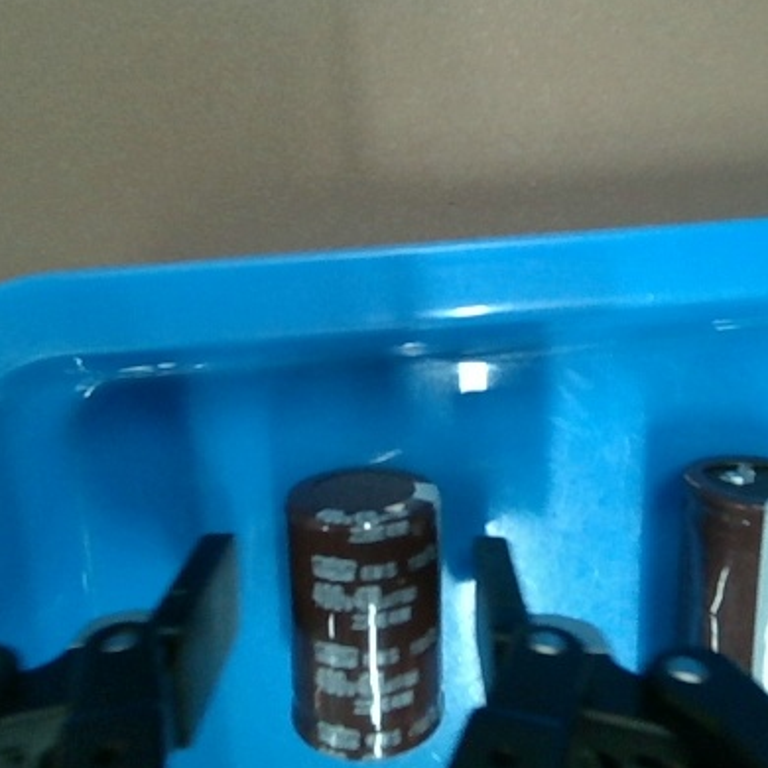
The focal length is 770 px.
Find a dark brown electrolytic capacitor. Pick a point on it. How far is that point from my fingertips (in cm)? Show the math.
Where the fingertips would meet: pixel (352, 604), depth ~ 16.4 cm
Dark brown electrolytic capacitor: pixel (365, 568), depth ~ 13.1 cm
Ahead = object depth - fingertip depth = 13.1 - 16.4 = -3.3 cm
Right of the fingertips ~ 0.4 cm
Down from the fingertips ~ -1.9 cm
Total distance = sqrt(ahead**2 + right**2 + down**2) = sqrt((-3.3)**2 + 0.4**2 + (-1.9)**2) = 3.8 cm
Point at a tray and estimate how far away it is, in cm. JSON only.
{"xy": [85, 420], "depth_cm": 15.3}
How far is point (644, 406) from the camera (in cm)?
16.1
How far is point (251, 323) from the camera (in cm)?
12.3
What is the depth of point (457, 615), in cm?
16.5
